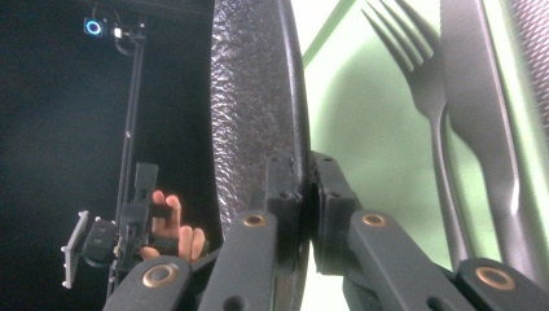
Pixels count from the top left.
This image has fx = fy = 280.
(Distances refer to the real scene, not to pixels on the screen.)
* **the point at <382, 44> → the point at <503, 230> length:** 11.4 centimetres
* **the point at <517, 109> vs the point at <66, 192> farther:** the point at <66, 192>
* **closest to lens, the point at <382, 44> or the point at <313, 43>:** the point at <382, 44>
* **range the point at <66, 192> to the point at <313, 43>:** 137.0 centimetres
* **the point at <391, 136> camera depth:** 15.3 centimetres
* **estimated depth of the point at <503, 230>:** 9.6 centimetres
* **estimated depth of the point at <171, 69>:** 136.6 centimetres
